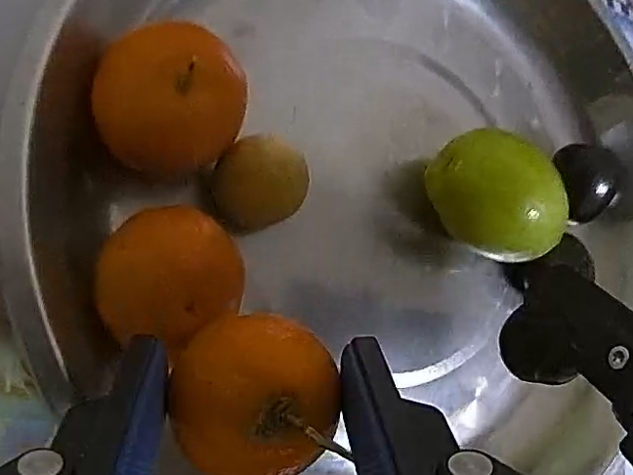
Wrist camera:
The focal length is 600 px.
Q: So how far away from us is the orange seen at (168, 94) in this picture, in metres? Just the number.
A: 0.139
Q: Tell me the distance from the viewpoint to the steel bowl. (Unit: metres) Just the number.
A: 0.201
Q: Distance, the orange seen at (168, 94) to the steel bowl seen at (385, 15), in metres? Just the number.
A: 0.100
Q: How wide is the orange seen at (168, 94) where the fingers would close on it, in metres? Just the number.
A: 0.039
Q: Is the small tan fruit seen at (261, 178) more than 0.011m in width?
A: yes
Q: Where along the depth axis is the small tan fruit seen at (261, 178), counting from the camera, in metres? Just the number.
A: 0.154
